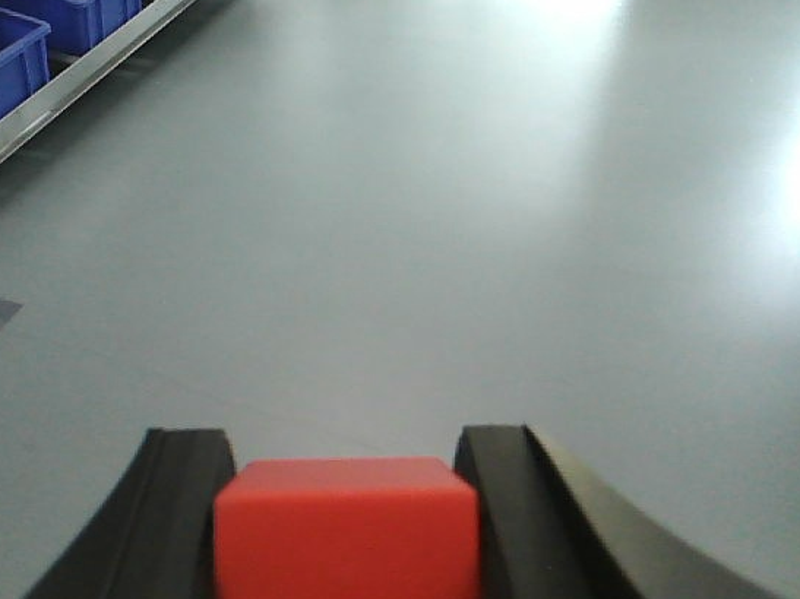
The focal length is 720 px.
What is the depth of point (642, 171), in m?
1.877
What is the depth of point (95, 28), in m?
1.985
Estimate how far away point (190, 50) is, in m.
2.506
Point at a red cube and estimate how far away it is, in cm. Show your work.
Pixel: (345, 555)
Opposite edges: (215, 555), (478, 555)
Apparent span = 478 - 215 = 263 px
Real span ≈ 3.6 cm
Depth = focal length × real span / apparent span = 720 × 3.6 / 263 = 9.9 cm
